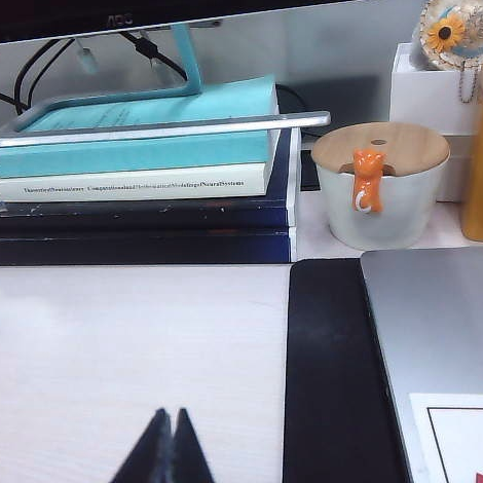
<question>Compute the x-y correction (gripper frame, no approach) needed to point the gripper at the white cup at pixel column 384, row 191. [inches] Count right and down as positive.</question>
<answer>[4.9, 2.8]</answer>
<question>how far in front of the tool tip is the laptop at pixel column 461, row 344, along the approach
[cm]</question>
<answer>13.4</answer>
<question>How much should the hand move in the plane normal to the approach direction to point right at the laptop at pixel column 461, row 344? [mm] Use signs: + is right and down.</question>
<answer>[142, 110]</answer>
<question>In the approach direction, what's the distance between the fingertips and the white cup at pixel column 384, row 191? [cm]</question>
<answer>25.1</answer>
